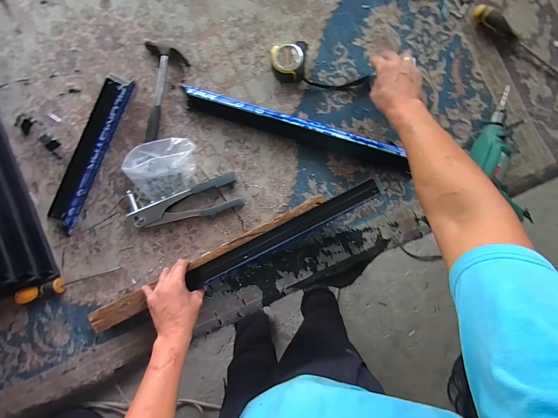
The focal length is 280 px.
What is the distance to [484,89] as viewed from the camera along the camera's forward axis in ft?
1.883

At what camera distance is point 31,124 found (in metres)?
0.619

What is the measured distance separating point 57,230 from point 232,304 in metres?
0.436

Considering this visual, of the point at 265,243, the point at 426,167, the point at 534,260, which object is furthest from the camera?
the point at 265,243

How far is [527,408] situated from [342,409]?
0.688 ft

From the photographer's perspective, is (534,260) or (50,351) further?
(50,351)

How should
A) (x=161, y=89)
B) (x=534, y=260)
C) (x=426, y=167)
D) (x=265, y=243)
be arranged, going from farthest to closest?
(x=161, y=89) → (x=265, y=243) → (x=426, y=167) → (x=534, y=260)

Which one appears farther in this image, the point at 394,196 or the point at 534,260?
the point at 394,196

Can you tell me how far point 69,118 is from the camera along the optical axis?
24.56 inches

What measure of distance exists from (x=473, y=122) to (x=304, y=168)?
360 mm

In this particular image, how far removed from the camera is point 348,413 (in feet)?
1.028

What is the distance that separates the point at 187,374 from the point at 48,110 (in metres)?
1.243

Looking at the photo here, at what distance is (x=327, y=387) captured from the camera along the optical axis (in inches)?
14.62

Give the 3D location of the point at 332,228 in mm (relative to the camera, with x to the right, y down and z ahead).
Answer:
(113, 41, 594)

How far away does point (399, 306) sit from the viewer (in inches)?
51.02

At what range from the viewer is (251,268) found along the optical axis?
0.606 metres

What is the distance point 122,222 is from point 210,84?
1.187ft

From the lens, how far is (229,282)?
60.8 cm

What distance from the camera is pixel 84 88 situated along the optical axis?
621 mm

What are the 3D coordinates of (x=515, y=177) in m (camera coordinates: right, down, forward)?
(0.481, -0.065, 0.569)

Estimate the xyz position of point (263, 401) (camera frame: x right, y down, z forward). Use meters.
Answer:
(-0.023, 0.297, 0.431)

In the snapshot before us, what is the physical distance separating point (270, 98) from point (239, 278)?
0.395m
